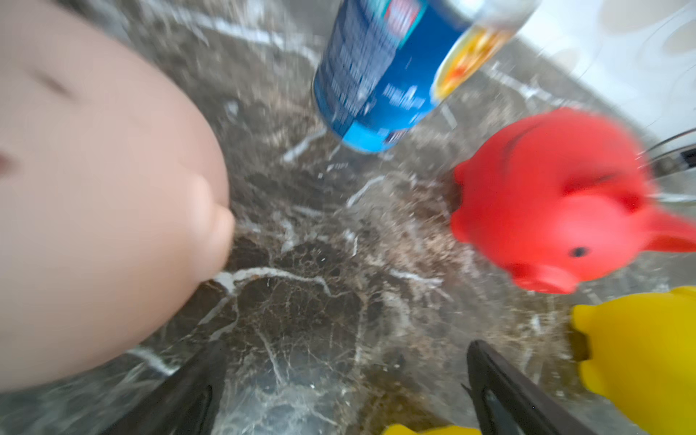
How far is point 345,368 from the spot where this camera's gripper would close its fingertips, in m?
0.068

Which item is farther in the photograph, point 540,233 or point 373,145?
point 373,145

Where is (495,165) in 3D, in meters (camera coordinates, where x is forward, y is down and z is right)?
(0.170, -0.034, 0.105)

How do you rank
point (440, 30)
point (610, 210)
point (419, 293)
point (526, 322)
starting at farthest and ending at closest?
point (526, 322) > point (419, 293) > point (610, 210) > point (440, 30)

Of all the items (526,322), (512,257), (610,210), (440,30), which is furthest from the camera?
(526,322)

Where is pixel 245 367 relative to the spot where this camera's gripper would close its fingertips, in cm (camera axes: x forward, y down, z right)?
(3.7, 2.6, -5.4)

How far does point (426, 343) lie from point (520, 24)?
0.182m

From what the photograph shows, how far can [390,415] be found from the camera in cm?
15.6

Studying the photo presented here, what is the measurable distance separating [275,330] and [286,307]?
13mm

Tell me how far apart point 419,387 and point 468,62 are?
18.7 centimetres

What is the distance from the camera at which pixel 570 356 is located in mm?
234

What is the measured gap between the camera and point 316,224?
0.543ft

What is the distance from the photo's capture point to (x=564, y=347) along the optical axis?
234mm

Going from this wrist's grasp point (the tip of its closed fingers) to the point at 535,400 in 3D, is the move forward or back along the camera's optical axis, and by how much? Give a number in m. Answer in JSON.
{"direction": "back", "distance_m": 0.030}

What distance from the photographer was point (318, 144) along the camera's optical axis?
0.180m

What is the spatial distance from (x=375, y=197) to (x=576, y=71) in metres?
0.483

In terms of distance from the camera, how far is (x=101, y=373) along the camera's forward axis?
4.33 inches

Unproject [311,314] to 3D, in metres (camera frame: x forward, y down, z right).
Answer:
(0.151, 0.056, -0.021)

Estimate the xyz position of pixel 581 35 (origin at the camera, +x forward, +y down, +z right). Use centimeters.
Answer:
(37.6, -26.3, 36.6)

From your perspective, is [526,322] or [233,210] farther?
[526,322]

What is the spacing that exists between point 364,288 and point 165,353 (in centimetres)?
11.4

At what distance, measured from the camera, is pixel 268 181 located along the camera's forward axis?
0.160 metres

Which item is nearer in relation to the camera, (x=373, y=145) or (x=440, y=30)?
(x=440, y=30)

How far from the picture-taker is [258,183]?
15.7cm

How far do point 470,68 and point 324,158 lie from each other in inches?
3.99

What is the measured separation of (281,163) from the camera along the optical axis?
0.544ft

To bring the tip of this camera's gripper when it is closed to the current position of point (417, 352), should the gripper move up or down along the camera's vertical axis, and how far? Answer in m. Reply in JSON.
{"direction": "down", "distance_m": 0.040}
